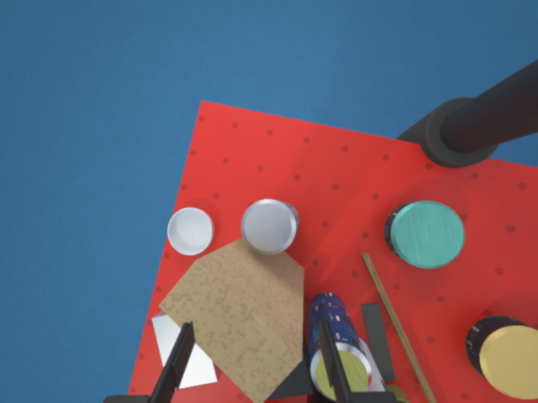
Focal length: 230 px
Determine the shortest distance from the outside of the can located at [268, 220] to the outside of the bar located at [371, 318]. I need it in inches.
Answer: roughly 5 inches
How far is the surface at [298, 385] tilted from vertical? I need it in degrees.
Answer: roughly 90 degrees
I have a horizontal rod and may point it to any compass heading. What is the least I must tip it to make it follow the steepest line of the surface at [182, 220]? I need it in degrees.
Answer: roughly 1 degree
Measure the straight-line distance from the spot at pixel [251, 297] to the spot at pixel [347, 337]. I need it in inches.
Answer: roughly 5 inches
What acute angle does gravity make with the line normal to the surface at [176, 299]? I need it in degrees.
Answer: roughly 0 degrees
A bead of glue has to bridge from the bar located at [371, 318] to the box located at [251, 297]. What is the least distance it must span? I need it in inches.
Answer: roughly 4 inches
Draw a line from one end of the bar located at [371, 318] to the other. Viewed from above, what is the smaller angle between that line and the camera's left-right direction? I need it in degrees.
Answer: roughly 79 degrees
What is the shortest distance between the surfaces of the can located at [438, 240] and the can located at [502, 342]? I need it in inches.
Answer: roughly 4 inches
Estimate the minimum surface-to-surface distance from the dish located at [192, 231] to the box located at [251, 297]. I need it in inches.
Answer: roughly 2 inches
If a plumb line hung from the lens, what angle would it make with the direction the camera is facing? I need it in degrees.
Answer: roughly 9 degrees
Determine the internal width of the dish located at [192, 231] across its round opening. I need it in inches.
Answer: roughly 3 inches
